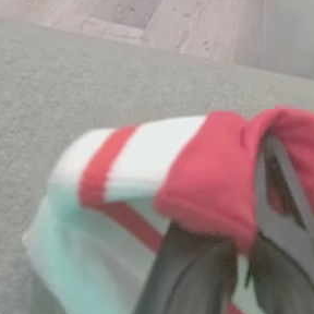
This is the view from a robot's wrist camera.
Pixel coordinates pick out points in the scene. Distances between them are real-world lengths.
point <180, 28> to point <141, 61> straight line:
93 cm.
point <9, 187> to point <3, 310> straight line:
6 cm.
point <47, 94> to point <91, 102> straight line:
2 cm.
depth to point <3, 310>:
18 cm.
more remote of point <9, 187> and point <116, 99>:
Point <116, 99>.
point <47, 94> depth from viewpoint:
28 cm.
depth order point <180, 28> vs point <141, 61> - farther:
Point <180, 28>.
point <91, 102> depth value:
28 cm.
